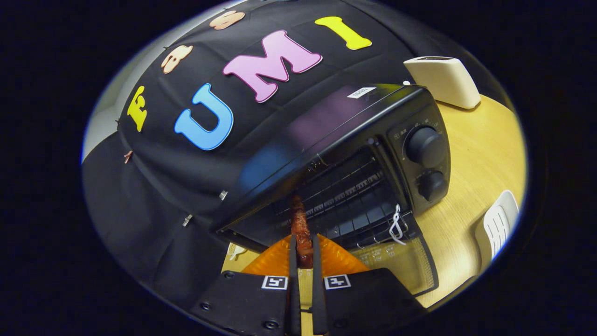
camera range to the black metal toaster oven at (336, 140) (inches): 4.2
camera range to point (373, 152) (inches): 4.5
camera range to point (258, 78) (inches): 19.5
camera range to point (242, 254) (inches): 17.3
